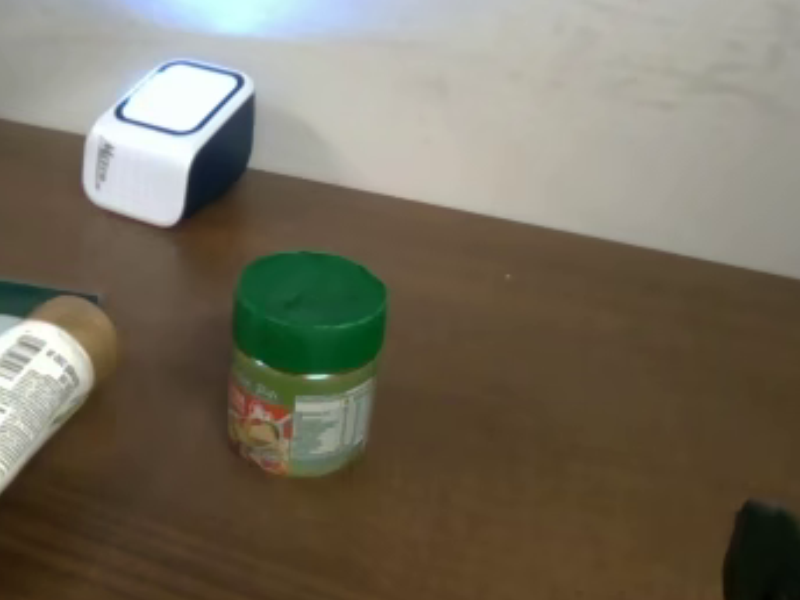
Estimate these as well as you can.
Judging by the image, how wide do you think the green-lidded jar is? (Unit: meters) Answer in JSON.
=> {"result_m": 0.059}
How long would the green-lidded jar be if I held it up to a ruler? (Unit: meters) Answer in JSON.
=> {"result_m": 0.099}
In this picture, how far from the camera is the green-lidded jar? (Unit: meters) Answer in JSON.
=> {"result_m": 0.317}
